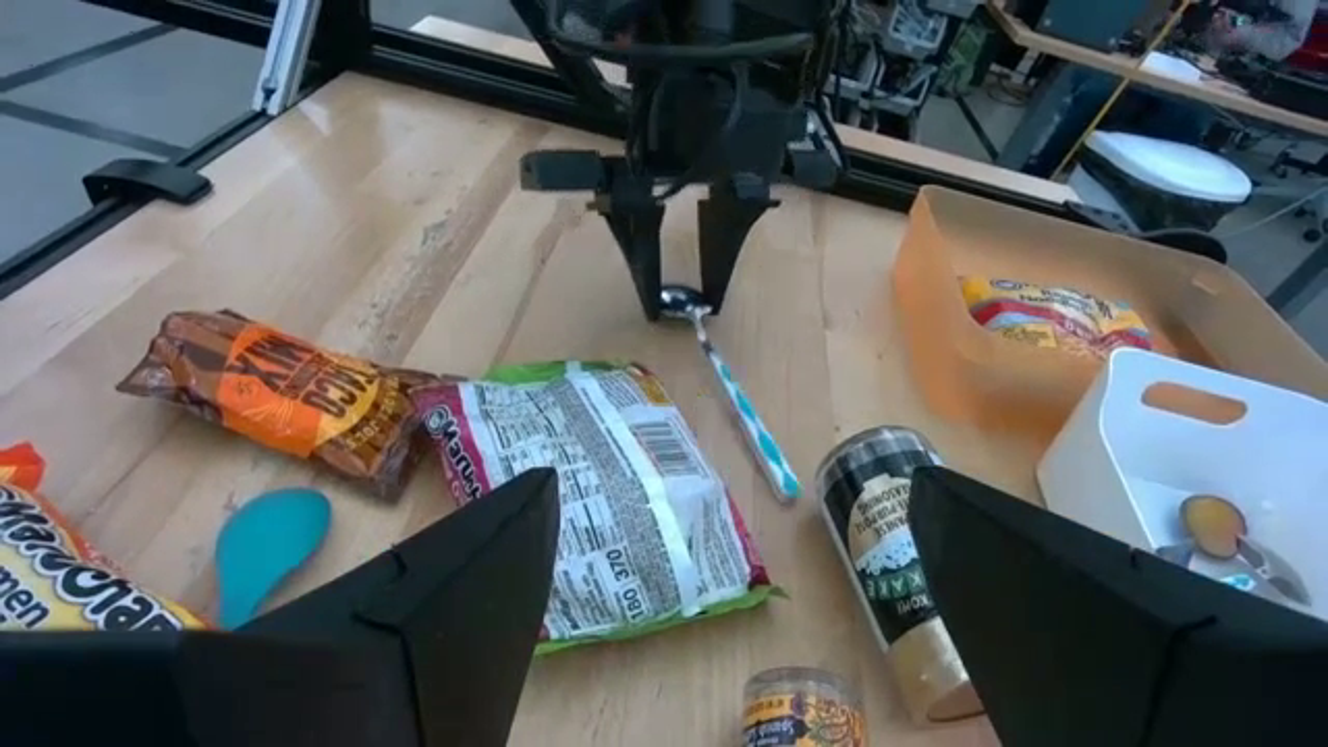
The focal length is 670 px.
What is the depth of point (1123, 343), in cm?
43.8
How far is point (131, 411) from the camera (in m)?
0.288
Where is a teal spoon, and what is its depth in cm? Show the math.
Pixel: (274, 532)
Endpoints: (221, 588), (316, 490)
Size in the image = sqrt((316 - 221)^2 + (588 - 490)^2) = 136 px
True size ≈ 5.2 cm
Depth = focal length * true size / size in the image = 670 * 5.2 / 136 = 25.6 cm
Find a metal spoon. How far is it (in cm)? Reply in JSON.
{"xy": [685, 303], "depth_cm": 41.1}
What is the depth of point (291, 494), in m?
0.274
